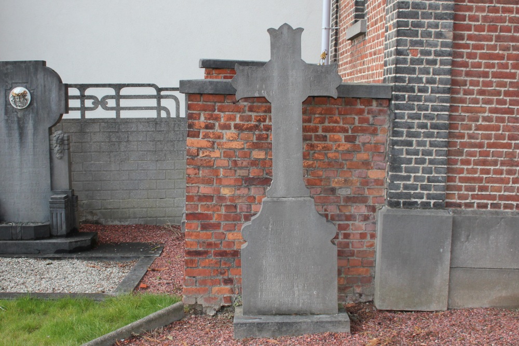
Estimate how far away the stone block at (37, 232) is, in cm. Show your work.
Opposite edges: (21, 232), (50, 230)
True span ≈ 38.3 cm
Apparent span = sqrt((50 - 21)^2 + (232 - 230)^2) = 29 px
Focal length ≈ 490 px
Depth = focal length * true span / apparent span = 490 * 38.3 / 29 = 647.1 cm
